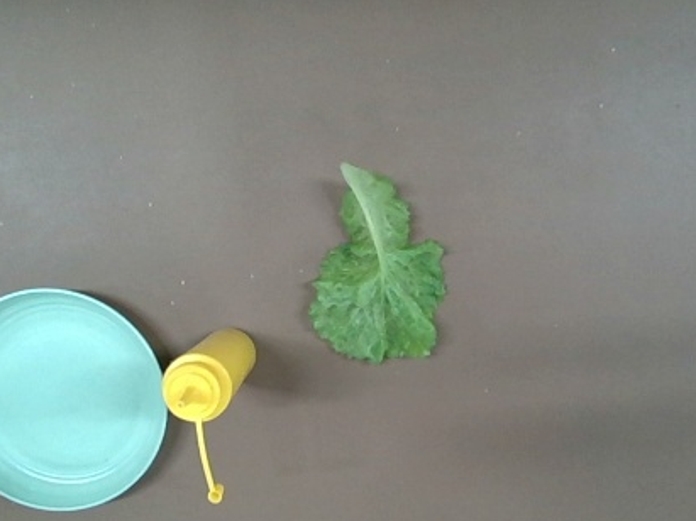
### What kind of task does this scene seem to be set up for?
It looks like a food-handling task, perhaps putting food on a plate.

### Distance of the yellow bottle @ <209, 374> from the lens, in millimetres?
424 millimetres

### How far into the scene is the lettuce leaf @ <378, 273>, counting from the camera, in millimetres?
555 millimetres

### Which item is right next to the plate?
The yellow squeeze bottle

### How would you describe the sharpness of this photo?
Slightly soft and grainy

